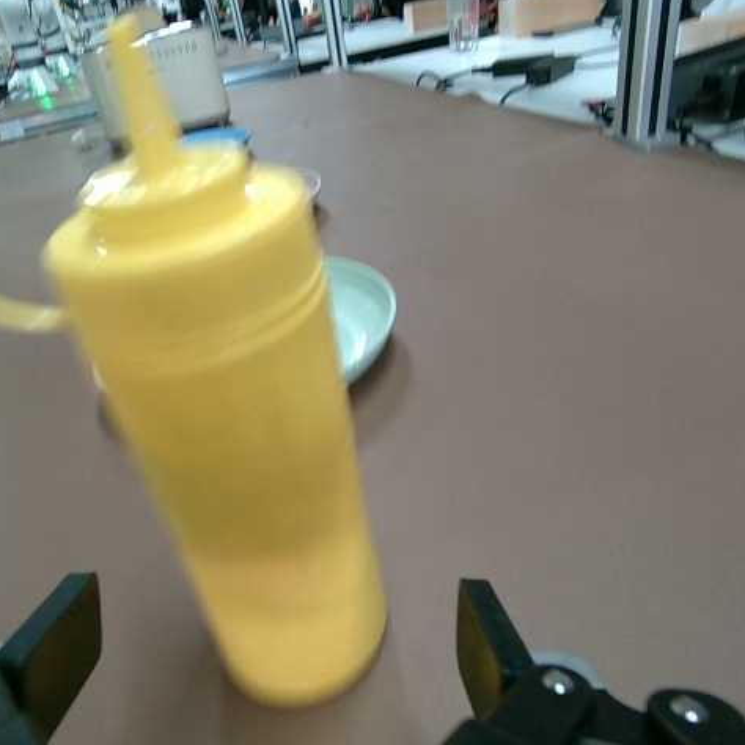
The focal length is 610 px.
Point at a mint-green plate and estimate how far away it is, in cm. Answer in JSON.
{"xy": [363, 300], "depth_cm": 42.4}
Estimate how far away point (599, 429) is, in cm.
29.5
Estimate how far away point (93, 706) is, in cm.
22.1
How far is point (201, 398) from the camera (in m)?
0.133
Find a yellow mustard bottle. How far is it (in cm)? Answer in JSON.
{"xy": [186, 264], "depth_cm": 11.9}
